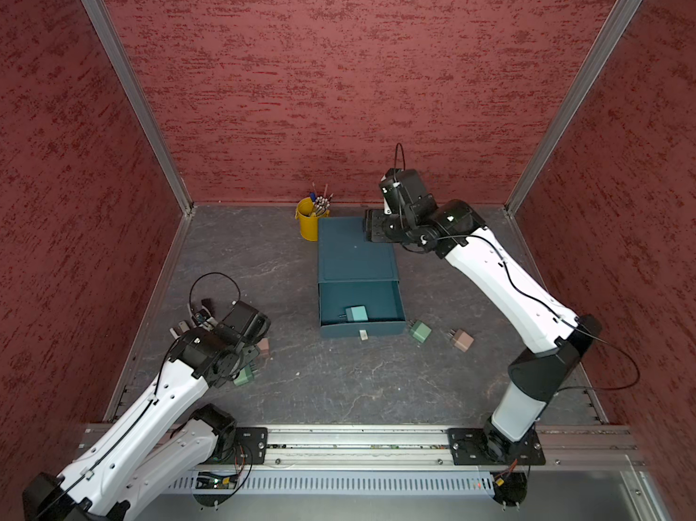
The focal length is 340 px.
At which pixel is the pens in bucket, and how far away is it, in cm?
(322, 203), 100.4 cm
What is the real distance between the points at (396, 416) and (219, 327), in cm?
48.3
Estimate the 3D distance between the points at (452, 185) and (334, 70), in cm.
58.4
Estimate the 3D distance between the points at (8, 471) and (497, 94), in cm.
134.7
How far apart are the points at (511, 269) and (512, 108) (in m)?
0.710
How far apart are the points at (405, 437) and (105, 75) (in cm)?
112.0
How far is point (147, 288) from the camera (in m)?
1.028
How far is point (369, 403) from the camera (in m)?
0.818
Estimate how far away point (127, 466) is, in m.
0.423
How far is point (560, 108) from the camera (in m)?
0.967
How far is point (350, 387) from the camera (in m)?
0.841
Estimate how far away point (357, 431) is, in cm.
78.8
